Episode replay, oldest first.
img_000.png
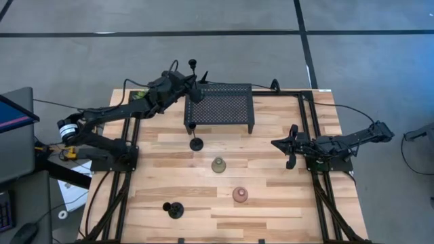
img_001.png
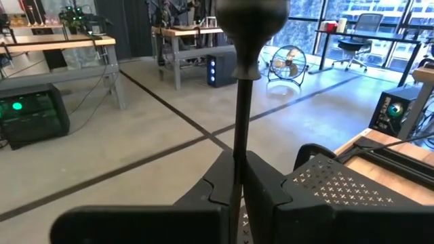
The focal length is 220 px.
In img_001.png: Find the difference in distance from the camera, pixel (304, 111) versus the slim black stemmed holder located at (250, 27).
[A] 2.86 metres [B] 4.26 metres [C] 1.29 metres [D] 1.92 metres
A
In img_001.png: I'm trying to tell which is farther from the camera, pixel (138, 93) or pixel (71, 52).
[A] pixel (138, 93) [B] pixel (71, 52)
A
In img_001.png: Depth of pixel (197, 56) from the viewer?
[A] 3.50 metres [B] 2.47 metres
A
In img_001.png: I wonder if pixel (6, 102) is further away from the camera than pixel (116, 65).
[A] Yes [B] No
B
